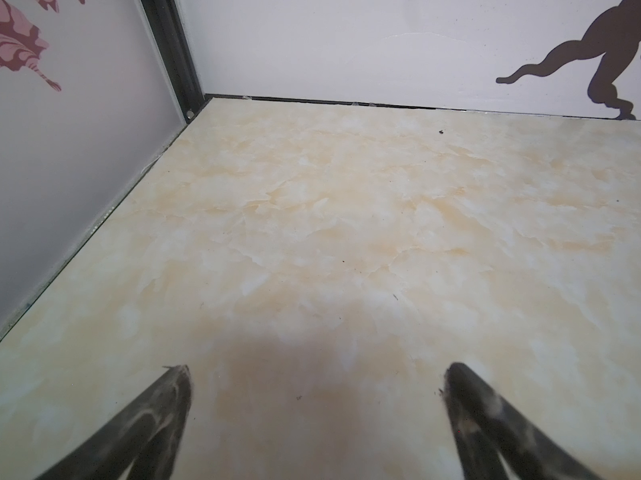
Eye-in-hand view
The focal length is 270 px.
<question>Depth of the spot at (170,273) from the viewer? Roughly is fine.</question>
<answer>21 cm</answer>
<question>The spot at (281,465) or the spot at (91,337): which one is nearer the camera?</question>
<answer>the spot at (281,465)</answer>
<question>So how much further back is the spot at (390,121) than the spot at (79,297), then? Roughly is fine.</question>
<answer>16 cm</answer>
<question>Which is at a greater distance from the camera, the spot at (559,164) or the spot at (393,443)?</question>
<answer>the spot at (559,164)</answer>
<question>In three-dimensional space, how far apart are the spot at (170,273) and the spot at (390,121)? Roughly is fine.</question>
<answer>31 cm</answer>
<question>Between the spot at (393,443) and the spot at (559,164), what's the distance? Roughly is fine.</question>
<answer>32 cm</answer>
